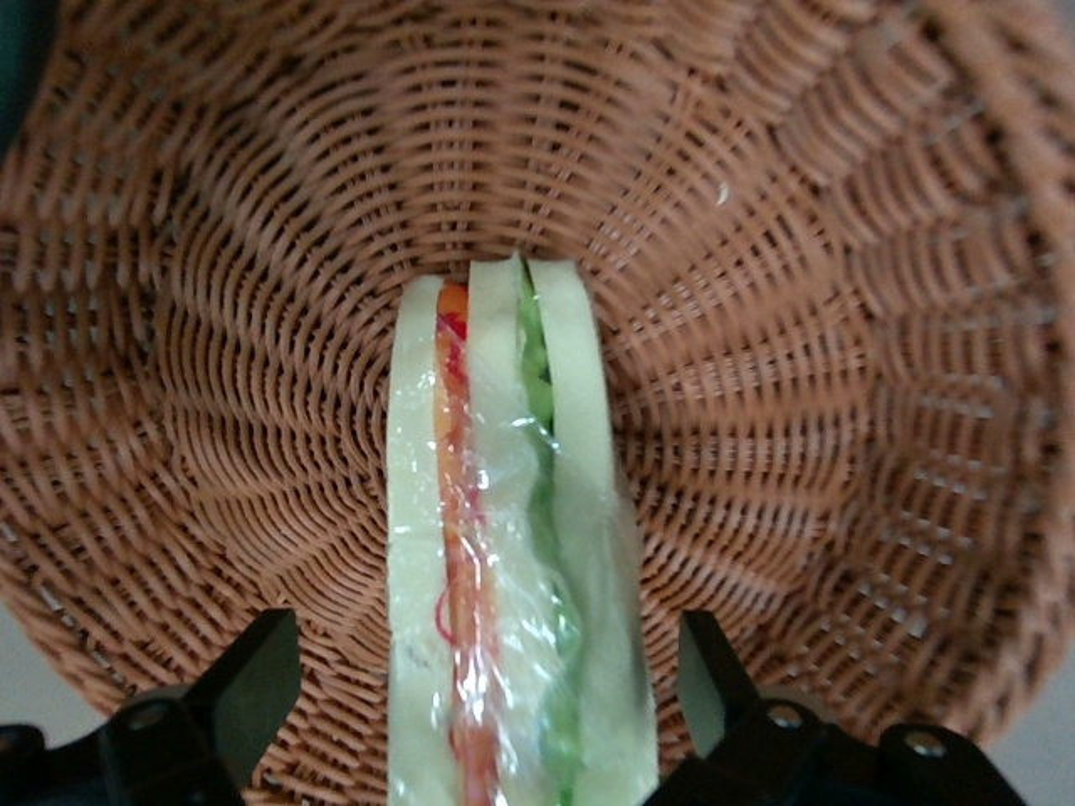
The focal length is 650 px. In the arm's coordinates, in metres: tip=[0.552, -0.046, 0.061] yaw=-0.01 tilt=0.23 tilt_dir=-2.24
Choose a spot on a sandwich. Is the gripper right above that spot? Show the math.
Sandwich: at (504, 554)
Going straight down, the gripper lands at: (493, 620)
Offset right in the image: about 0.009 m
Offset up in the image: about 0.035 m
Image right, in the arm's axes = (cos(yaw), sin(yaw)) = (cos(-0.01), sin(-0.01)) = (1.000, -0.010)
Image up, in the arm's axes = (-sin(yaw), cos(yaw)) = (0.010, 1.000)
Move = offset right * image right + offset up * image up = 0.009 * (1.000, -0.010) + 0.035 * (0.010, 1.000) = (0.009, 0.035) m
Goal = tip + move = (0.552, -0.046) + (0.009, 0.035) = (0.561, -0.011) m
Distance to move = sqrt(0.009^2 + 0.035^2) = 0.036 m
Lined up (within 0.02 m)? 0.036 >= 0.02, so no
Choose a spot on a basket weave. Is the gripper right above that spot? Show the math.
Basket weave: at (791, 336)
Going straight down, the gripper lands at: (493, 620)
Offset right in the image: about 0.073 m
Offset up in the image: about 0.066 m
Image right, in the arm's axes = (cos(yaw), sin(yaw)) = (cos(-0.01), sin(-0.01)) = (1.000, -0.010)
Image up, in the arm's axes = (-sin(yaw), cos(yaw)) = (0.010, 1.000)
Move = offset right * image right + offset up * image up = 0.073 * (1.000, -0.010) + 0.066 * (0.010, 1.000) = (0.074, 0.065) m
Goal = tip + move = (0.552, -0.046) + (0.074, 0.065) = (0.626, 0.019) m
Distance to move = sqrt(0.074^2 + 0.065^2) = 0.098 m
Lined up (within 0.02 m)? 0.098 >= 0.02, so no
